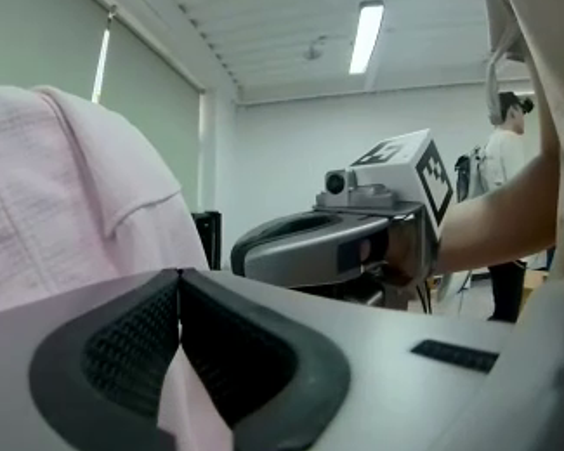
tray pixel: tray not visible
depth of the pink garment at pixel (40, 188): 9.7 cm
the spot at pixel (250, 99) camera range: 371.3 cm
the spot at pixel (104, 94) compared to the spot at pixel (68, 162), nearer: the spot at pixel (68, 162)
